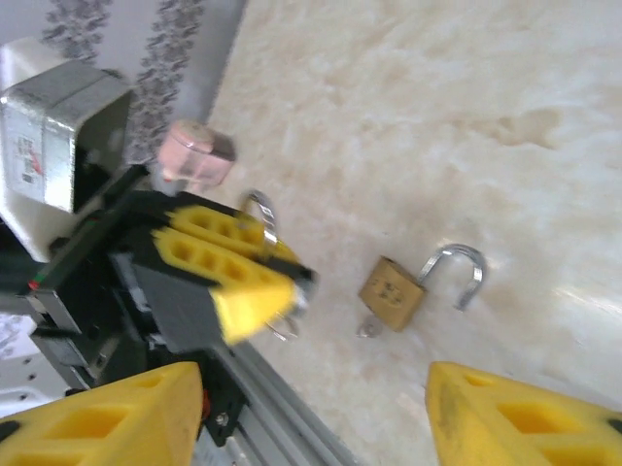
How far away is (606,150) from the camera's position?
21.8cm

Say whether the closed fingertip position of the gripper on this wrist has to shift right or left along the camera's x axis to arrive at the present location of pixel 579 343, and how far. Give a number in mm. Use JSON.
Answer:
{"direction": "right", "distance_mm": 149}

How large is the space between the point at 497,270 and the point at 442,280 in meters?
0.039

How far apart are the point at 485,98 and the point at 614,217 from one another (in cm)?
12.2

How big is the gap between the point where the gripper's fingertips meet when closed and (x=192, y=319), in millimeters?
91

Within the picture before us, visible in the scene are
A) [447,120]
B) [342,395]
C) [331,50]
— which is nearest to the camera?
[447,120]

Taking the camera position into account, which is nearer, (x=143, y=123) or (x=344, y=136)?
(x=344, y=136)

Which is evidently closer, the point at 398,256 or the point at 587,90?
the point at 587,90

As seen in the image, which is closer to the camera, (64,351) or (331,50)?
(64,351)

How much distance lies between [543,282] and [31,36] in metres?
0.694

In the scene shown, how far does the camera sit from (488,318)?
0.819ft

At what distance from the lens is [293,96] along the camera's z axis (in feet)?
1.532

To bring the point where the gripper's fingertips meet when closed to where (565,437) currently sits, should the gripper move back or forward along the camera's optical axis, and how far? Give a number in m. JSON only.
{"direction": "back", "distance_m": 0.033}

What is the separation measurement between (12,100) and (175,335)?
110 mm

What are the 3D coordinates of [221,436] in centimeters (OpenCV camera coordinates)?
(-10.1, 22.4, 42.6)

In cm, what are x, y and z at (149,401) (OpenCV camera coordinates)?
(-3.0, 3.1, 7.1)

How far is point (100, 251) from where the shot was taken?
159 millimetres

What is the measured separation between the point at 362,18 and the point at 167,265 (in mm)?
360

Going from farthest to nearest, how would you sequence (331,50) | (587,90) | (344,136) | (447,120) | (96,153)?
(331,50) → (344,136) → (447,120) → (587,90) → (96,153)

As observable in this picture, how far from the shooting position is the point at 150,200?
18.3 cm

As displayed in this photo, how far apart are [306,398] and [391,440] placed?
3.77 inches

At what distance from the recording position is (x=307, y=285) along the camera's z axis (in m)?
0.182

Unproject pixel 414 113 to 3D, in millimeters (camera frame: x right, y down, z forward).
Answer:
(88, -106, 325)

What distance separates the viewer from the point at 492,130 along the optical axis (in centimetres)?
27.1

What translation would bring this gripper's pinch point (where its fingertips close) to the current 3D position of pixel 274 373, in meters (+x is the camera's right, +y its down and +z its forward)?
(-0.039, 0.106, 0.304)

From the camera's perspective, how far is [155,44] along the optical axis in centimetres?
63.2

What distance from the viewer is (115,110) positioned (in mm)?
138
